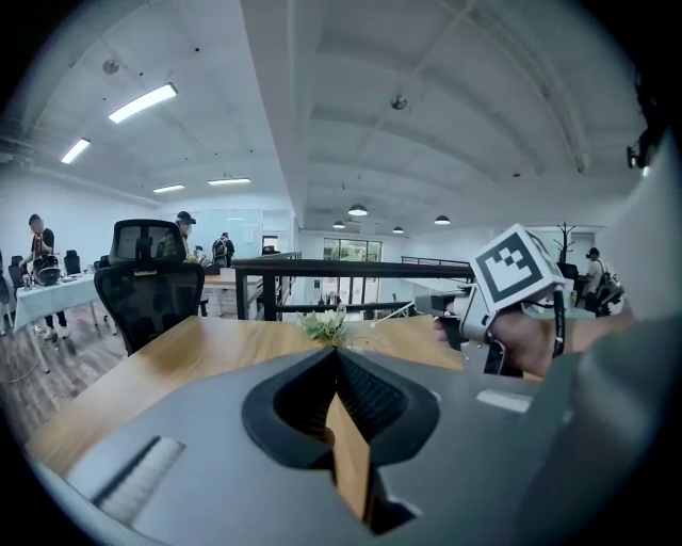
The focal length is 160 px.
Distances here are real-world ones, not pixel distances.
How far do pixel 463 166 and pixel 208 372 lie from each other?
5.982 m

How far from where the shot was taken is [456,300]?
0.516ft

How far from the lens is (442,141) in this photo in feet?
8.981

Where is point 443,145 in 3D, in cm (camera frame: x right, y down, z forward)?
(249.5, -302.4, 286.3)

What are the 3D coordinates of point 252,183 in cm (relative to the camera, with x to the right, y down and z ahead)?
(-286.9, -286.8, 450.3)

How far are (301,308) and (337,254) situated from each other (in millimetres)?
6547

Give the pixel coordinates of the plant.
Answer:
[325, 323]

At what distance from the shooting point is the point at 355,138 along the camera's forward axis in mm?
3122

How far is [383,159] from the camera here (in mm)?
3871

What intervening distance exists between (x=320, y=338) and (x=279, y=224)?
17.461 ft

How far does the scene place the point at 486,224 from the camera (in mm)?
4729

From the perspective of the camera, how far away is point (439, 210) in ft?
20.333

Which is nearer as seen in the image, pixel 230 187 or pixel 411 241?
pixel 230 187

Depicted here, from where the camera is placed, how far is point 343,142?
3293mm

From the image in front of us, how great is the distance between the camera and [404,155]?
3558 millimetres

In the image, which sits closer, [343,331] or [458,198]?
[343,331]

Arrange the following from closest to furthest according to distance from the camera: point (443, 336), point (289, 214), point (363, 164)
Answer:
point (443, 336) → point (363, 164) → point (289, 214)

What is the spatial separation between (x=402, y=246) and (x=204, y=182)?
8.896 m

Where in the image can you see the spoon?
[400, 310]
